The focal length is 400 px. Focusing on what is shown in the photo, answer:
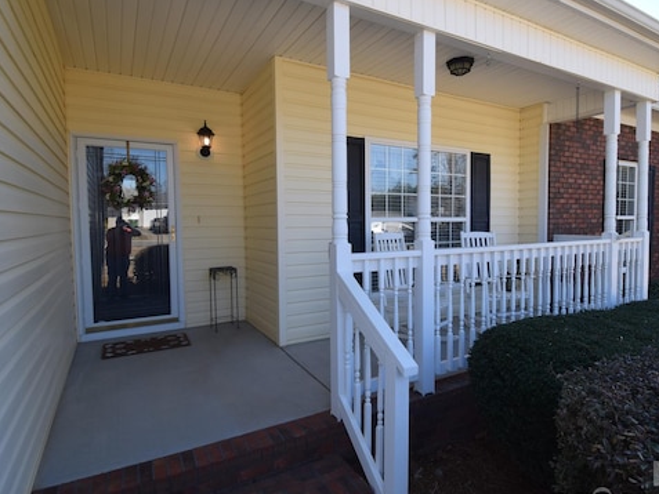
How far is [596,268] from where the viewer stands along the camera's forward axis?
13.0ft

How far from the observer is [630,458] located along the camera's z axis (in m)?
1.17

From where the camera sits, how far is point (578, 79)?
3.76m

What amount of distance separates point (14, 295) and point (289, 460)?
1.58 m

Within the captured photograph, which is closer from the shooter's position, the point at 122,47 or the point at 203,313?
the point at 122,47

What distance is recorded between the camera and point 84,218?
425 centimetres

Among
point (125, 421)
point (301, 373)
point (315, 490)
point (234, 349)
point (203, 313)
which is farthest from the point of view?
point (203, 313)

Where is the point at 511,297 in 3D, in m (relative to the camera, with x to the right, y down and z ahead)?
(1.60, 0.44, 3.40)

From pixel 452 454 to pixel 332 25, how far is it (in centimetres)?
295

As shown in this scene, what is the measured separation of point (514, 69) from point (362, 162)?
1903mm

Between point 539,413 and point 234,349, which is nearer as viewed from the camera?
point 539,413

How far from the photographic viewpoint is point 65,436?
7.79ft

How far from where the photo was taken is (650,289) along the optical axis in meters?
5.18

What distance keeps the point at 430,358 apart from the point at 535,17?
2.93 metres

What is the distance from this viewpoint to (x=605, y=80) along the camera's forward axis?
3.87 meters

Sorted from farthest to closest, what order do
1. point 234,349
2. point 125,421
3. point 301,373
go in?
point 234,349, point 301,373, point 125,421

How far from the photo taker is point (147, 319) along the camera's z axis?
15.0 ft

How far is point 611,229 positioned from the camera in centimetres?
409

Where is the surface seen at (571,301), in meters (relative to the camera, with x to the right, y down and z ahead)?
(2.34, 0.53, 3.73)

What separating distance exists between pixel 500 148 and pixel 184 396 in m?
5.14

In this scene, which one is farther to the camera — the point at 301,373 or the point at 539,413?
the point at 301,373

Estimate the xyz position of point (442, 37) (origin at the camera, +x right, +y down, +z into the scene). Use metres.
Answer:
(0.86, -1.59, 2.99)

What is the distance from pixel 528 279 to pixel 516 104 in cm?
316
